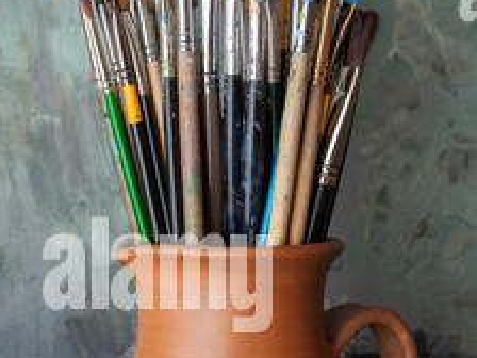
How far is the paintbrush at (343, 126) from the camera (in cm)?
64.3
